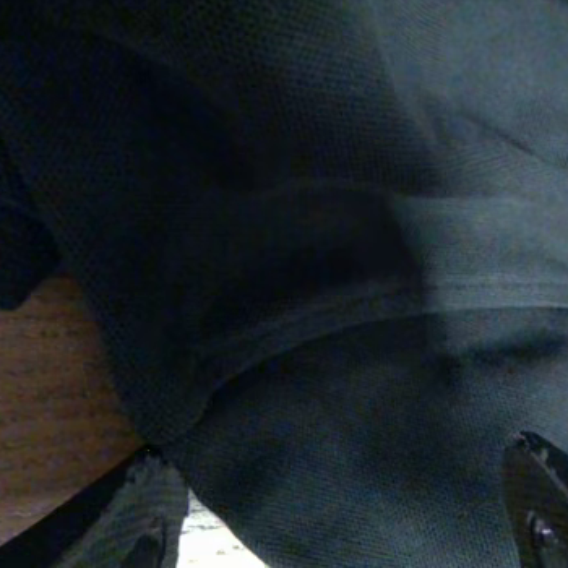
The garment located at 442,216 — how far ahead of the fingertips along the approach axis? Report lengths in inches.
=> 1.5
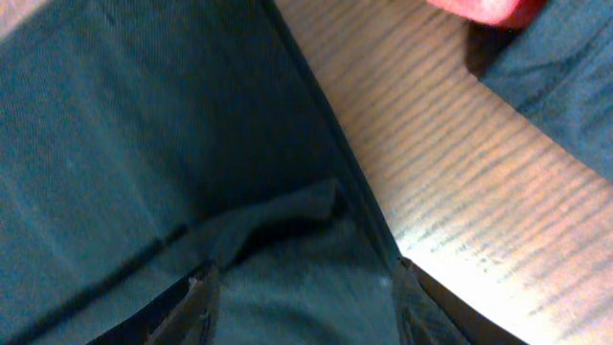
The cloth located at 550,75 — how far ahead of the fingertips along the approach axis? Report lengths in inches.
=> 0.7
